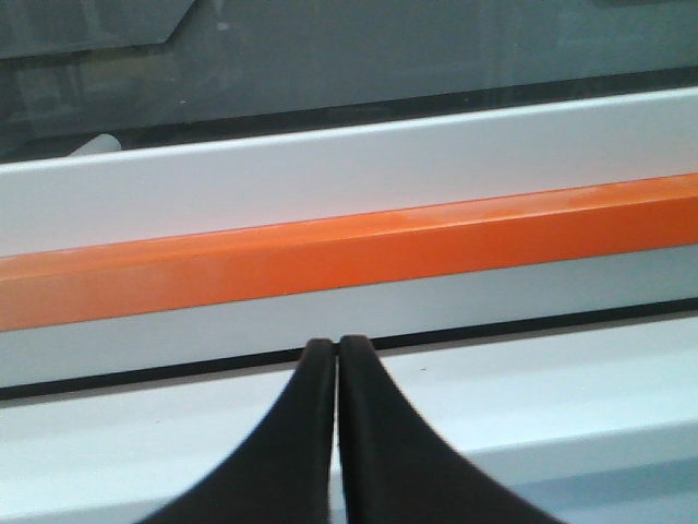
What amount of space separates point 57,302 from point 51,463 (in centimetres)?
6.4

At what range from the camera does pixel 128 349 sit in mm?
228

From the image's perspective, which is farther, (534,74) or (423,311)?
(534,74)

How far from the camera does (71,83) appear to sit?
87.7 centimetres

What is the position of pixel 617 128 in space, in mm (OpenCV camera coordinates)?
(115, -47, 219)

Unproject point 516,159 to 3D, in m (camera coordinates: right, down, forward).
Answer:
(0.074, -0.034, 0.220)

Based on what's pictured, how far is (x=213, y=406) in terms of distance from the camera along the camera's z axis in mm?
226

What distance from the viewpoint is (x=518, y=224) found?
210 mm

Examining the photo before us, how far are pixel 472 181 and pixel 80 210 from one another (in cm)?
15.8

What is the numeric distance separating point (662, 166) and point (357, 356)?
0.192 meters

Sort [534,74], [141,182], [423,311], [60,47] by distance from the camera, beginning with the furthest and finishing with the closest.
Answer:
[534,74] → [60,47] → [423,311] → [141,182]

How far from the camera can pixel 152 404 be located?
229 millimetres

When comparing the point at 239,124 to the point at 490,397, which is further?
the point at 239,124

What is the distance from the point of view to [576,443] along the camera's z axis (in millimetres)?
202

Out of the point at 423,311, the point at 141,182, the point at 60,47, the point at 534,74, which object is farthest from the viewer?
the point at 534,74

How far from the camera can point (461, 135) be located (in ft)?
0.699

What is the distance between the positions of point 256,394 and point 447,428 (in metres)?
0.080

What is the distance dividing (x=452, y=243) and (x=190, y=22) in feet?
2.430

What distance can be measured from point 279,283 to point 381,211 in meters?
0.052

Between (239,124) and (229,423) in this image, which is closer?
(229,423)

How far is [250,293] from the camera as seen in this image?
207mm

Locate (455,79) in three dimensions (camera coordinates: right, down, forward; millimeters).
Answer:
(210, -285, 935)

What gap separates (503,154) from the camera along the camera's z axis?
21.8cm
